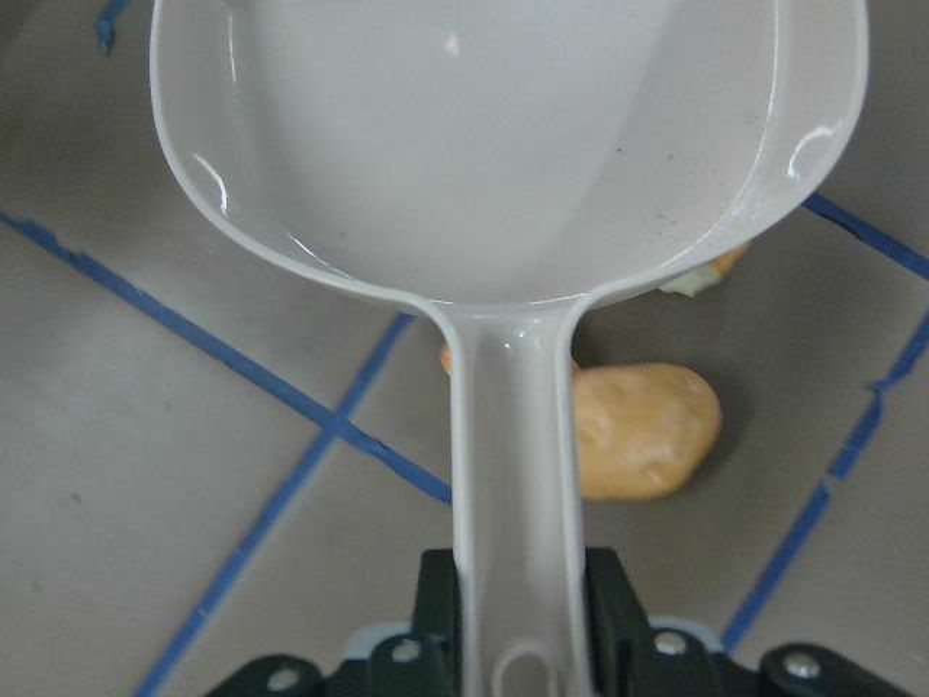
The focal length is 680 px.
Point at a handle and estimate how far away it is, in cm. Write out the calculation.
Pixel: (517, 501)
Opposite edges: (455, 505), (578, 499)
Size in the image = sqrt((578 - 455)^2 + (505 - 499)^2) = 123 px
Physical size: about 2.7 cm
Depth = focal length * physical size / size in the image = 680 * 2.7 / 123 = 14.9 cm
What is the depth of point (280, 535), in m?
0.363
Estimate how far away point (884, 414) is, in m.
0.359
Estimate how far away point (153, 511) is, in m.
0.364
